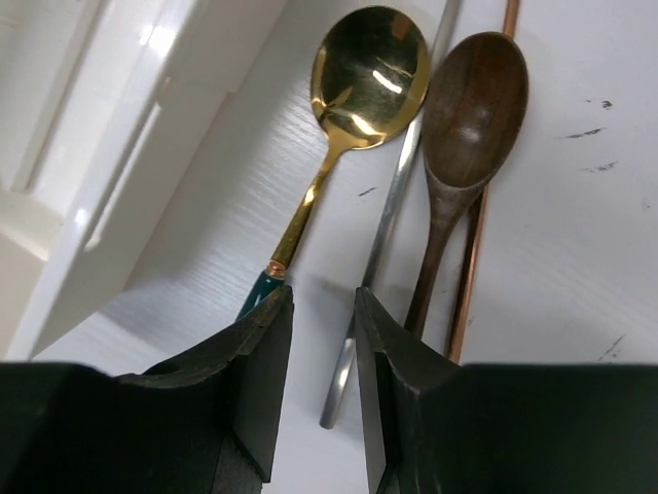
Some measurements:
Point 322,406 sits 18 cm from the camera.
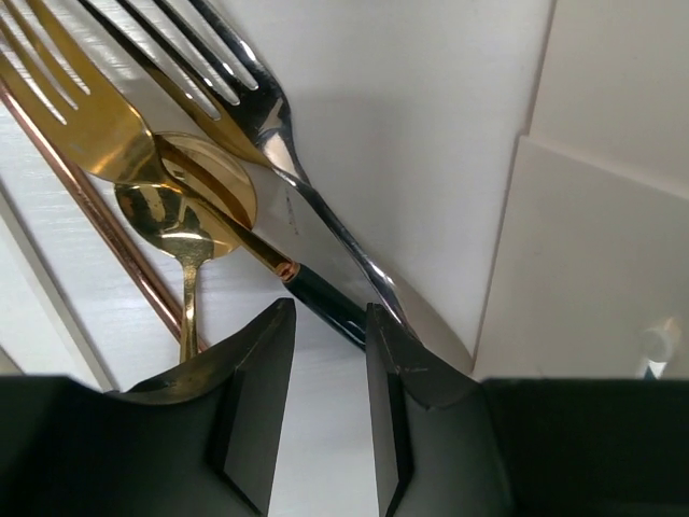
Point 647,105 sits 10 cm from the camera.
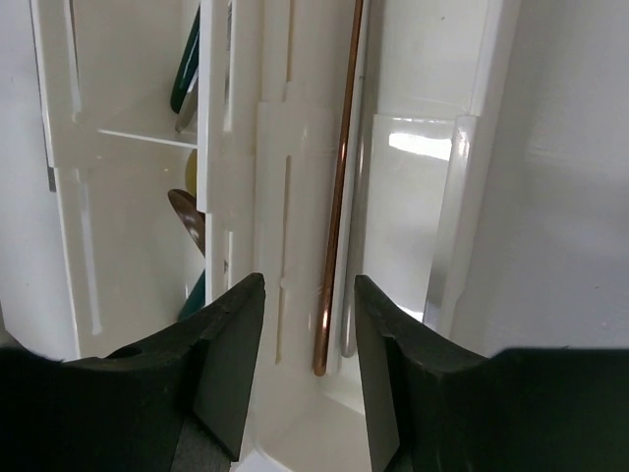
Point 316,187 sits 21 cm from the camera.
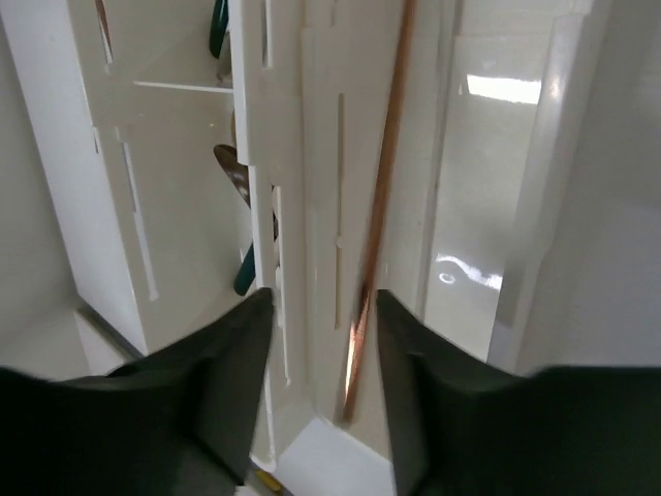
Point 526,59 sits 16 cm from the camera.
